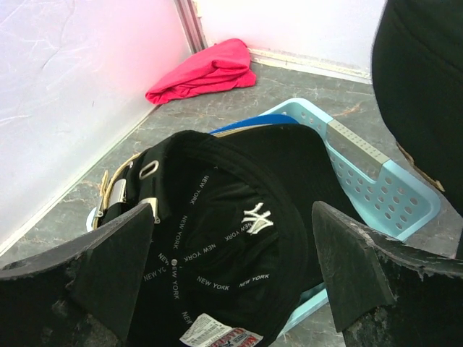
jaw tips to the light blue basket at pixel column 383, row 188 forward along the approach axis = 9 cm
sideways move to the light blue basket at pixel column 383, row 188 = 16 cm to the right
